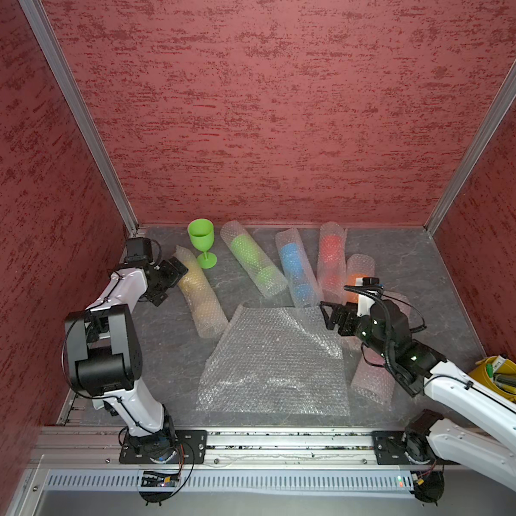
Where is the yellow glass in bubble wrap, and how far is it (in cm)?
(209, 313), 89.6 cm
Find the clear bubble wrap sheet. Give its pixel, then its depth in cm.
(263, 352), 90.6 cm
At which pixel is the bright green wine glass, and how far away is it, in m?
(202, 231), 1.067 m
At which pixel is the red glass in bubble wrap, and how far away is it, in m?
(331, 259), 1.039 m
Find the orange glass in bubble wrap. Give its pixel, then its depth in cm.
(359, 266), 100.7 cm
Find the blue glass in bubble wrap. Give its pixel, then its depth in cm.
(302, 282), 97.6 cm
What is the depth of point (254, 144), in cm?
97.9
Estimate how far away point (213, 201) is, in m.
1.161
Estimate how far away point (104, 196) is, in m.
1.068
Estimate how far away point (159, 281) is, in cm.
81.0
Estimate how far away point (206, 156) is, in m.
1.012
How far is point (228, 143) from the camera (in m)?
0.980
